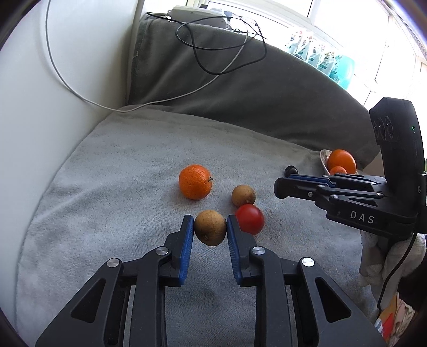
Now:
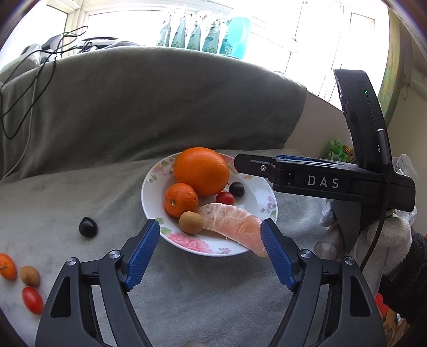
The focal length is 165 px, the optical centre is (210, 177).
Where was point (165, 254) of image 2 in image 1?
hidden
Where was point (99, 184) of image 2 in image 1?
[281, 149]
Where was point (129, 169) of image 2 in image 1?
[296, 147]
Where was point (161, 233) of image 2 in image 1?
hidden
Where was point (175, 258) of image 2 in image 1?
hidden
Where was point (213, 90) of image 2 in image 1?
[345, 117]
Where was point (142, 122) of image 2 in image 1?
[306, 120]
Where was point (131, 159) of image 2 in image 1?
[287, 141]
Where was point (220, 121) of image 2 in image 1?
[341, 138]
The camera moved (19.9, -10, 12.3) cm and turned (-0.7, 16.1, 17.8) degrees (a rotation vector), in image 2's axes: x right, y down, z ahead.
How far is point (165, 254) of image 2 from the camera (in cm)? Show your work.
Same point in image 1: hidden, so can't triangulate
Estimated depth: about 16.1 cm
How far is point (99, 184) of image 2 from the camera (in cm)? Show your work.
Same point in image 1: (281, 149)
Lens distortion: too large to triangulate
Estimated depth: about 21.0 cm
